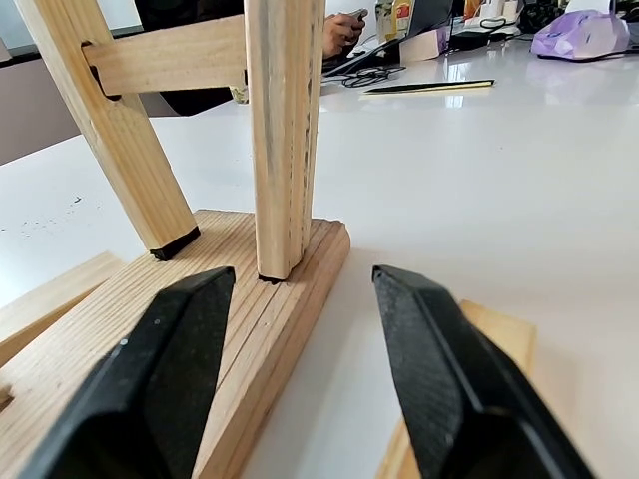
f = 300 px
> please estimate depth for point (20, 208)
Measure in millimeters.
412 mm
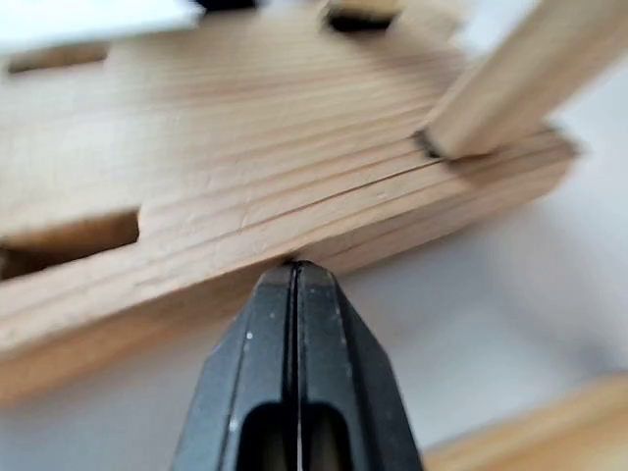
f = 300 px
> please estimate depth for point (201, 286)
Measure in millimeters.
85 mm
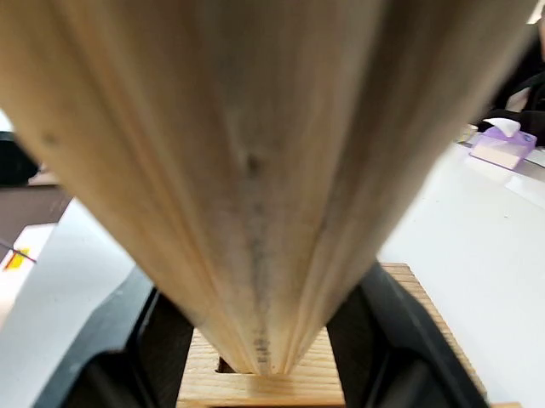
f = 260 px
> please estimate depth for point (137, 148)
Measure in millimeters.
39 mm
